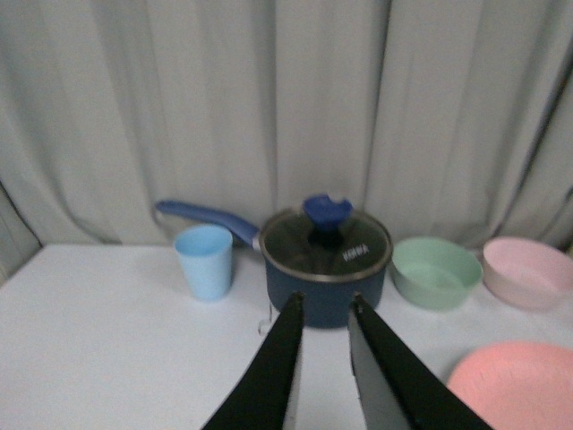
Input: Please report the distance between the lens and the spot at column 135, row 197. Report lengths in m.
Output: Roughly 0.527 m from the viewpoint.
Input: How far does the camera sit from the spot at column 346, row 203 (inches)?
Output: 17.5 in, roughly.
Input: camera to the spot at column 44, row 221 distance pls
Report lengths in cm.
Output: It's about 57.0 cm away.
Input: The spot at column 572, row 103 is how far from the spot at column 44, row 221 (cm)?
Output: Straight line: 76.9 cm.
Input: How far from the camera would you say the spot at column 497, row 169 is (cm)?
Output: Depth: 49.0 cm.
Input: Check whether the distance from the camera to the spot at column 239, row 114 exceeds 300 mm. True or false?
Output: True.
